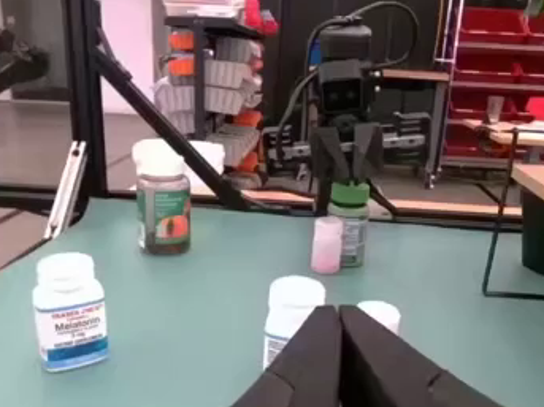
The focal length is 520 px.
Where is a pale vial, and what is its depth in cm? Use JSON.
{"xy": [327, 243], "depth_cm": 58.3}
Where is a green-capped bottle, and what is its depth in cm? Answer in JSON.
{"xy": [349, 220], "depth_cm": 59.3}
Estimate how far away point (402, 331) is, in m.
0.481
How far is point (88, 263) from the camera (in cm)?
39.2
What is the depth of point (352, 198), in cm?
59.2
